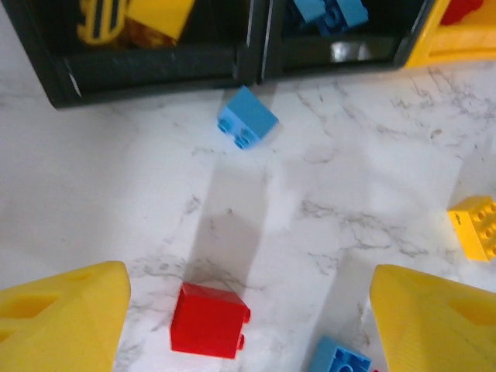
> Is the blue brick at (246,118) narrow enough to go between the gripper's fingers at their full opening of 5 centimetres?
Yes
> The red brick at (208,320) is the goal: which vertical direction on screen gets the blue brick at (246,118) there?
Down
